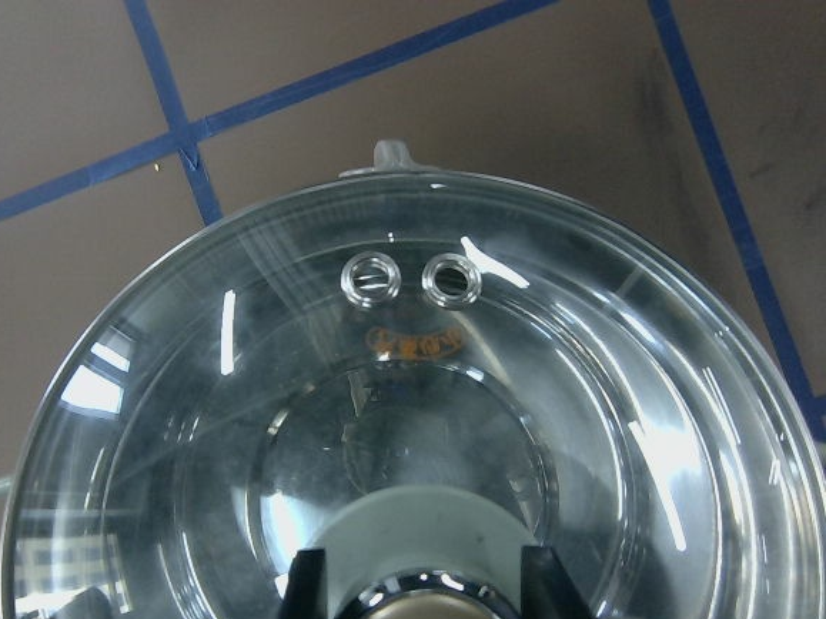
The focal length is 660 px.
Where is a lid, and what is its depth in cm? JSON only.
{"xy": [415, 327], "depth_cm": 25.4}
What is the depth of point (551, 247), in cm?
20.4
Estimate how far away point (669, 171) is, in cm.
32.2
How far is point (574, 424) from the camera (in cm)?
25.5
